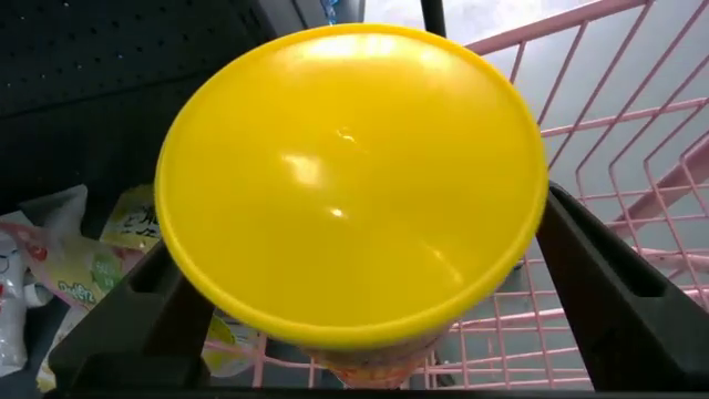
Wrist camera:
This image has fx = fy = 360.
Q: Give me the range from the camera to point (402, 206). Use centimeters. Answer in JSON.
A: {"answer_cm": 6.7}
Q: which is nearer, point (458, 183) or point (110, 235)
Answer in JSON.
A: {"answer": "point (458, 183)"}
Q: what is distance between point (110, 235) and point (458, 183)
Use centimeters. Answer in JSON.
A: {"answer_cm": 54.4}
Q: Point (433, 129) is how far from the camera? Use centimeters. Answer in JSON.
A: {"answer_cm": 7.3}
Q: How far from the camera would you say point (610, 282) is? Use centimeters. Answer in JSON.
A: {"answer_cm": 7.8}
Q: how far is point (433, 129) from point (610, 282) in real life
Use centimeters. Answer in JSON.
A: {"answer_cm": 5.1}
